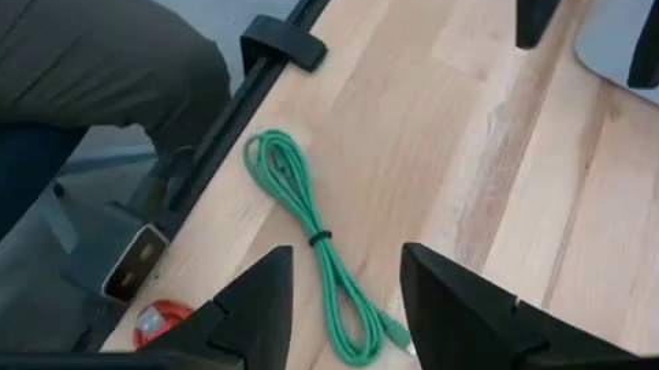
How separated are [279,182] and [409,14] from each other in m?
0.183

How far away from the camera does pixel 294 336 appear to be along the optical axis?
0.262 metres

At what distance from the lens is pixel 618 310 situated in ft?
0.961

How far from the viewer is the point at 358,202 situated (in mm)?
297

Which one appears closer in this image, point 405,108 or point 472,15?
point 405,108

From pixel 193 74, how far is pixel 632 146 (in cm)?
48.2

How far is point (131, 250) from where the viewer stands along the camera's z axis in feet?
0.732

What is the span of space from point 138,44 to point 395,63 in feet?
1.195

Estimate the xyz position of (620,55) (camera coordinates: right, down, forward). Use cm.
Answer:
(21.4, -9.6, 33.2)

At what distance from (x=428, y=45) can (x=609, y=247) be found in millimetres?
195

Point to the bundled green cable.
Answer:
[319,236]

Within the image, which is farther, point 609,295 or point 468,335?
point 609,295

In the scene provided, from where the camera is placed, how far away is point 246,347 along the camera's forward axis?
5.8 centimetres

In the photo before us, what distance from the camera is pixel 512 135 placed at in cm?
33.0

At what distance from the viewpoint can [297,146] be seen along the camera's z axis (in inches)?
11.43

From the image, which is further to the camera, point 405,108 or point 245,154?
point 405,108

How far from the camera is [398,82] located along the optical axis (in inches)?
13.18

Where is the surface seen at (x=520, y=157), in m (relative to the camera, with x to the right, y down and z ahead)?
(0.138, -0.020, 0.325)
